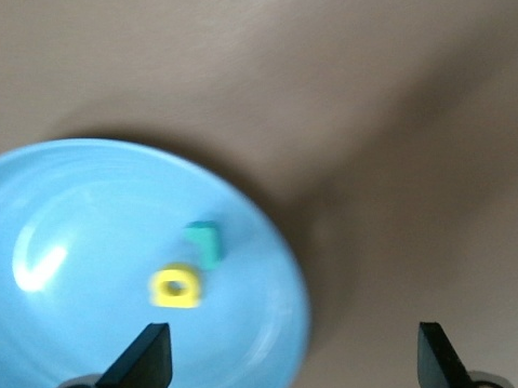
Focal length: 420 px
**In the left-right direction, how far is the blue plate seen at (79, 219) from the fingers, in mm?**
118mm left

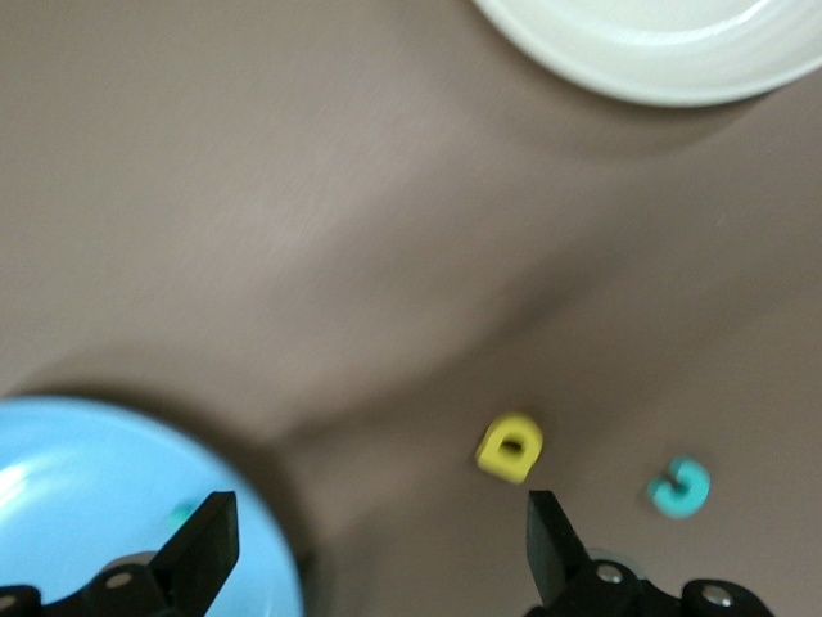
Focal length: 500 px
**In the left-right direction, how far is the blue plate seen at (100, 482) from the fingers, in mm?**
127mm left

